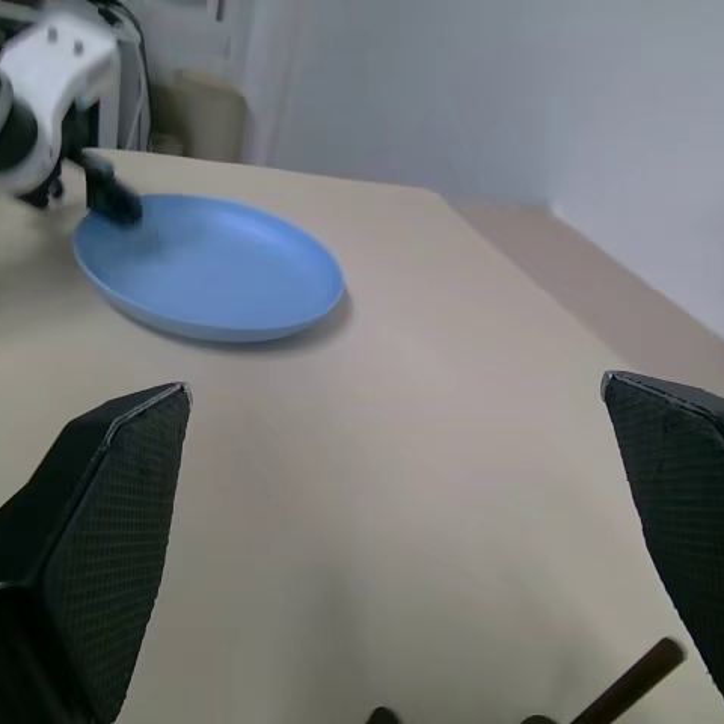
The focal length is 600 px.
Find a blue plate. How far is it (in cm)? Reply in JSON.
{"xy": [216, 270], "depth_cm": 44.2}
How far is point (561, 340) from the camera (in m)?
0.521
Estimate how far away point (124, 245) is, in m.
0.427
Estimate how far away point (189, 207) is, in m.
0.496
